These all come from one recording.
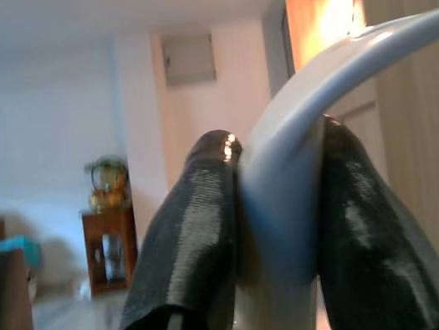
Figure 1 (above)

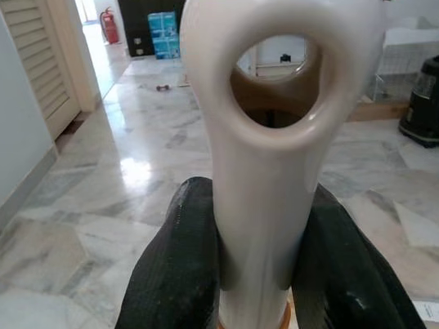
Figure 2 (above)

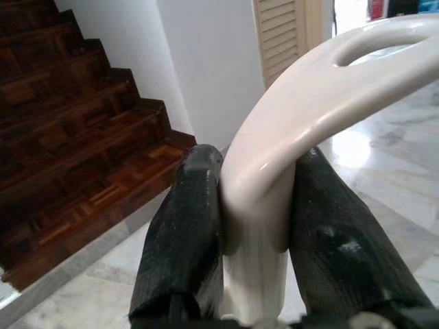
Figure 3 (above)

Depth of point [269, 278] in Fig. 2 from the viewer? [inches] The camera is separated from point [269, 278] in Fig. 2 by 3.1 in.
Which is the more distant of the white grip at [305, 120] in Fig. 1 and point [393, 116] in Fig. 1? Of the white grip at [305, 120] in Fig. 1 and point [393, 116] in Fig. 1, the one farther from the camera is point [393, 116] in Fig. 1.
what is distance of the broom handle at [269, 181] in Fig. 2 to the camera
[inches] The distance from the camera to the broom handle at [269, 181] in Fig. 2 comes out to 2.4 in.
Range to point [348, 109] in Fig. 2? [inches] The range from the camera to point [348, 109] in Fig. 2 is 2.6 in.
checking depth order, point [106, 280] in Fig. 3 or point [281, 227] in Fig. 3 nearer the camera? Depth-wise, of point [106, 280] in Fig. 3 and point [281, 227] in Fig. 3, the nearer is point [281, 227] in Fig. 3.
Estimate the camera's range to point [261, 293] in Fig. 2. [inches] Along the camera's viewing axis, point [261, 293] in Fig. 2 is 3.2 in out.
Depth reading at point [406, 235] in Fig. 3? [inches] Relative to the camera, point [406, 235] in Fig. 3 sits at a depth of 36.2 in.
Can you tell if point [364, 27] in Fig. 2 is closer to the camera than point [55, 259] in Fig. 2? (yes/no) yes
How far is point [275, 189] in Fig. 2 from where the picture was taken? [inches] In camera coordinates, point [275, 189] in Fig. 2 has a depth of 2.4 in.
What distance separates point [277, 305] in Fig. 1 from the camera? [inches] The photo places point [277, 305] in Fig. 1 at a depth of 3.1 in.
